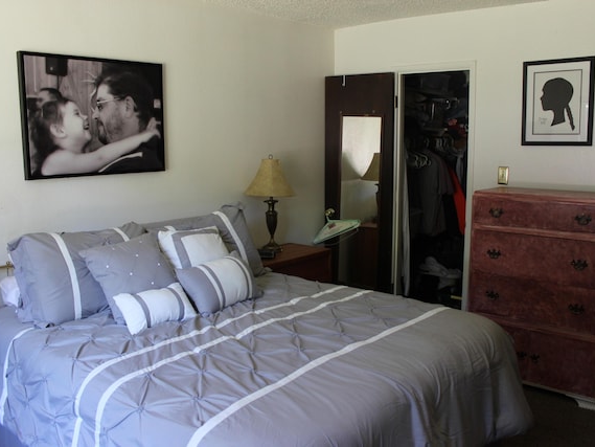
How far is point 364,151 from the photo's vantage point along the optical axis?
15.2ft

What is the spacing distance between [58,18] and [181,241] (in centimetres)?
131

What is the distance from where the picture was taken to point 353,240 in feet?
15.8

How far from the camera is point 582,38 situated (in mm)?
3613

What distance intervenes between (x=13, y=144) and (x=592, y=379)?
10.9 ft

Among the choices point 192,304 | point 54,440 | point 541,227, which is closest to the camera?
point 54,440

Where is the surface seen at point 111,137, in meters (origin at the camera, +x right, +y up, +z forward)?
(-1.04, 0.48, 3.32)

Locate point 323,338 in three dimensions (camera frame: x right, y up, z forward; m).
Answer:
(0.11, -0.47, 2.41)

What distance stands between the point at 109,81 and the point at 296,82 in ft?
5.30

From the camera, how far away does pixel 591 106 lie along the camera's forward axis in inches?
142

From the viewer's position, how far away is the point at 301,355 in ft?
7.33

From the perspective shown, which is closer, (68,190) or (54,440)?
(54,440)

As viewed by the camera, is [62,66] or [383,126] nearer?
[62,66]

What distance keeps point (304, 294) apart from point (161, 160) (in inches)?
49.5

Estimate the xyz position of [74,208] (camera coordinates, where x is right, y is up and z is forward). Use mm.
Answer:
(-1200, 79, 3208)

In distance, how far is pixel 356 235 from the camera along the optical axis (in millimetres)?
4767

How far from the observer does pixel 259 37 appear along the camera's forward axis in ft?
13.6

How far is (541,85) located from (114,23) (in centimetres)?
264

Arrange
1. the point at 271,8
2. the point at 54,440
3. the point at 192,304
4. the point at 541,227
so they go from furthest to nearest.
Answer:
the point at 271,8 > the point at 541,227 > the point at 192,304 > the point at 54,440

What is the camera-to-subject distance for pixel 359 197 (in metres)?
4.73

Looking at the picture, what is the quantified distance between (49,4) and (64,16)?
0.28ft

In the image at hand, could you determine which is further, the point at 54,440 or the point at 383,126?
the point at 383,126

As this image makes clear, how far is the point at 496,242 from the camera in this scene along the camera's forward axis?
354cm
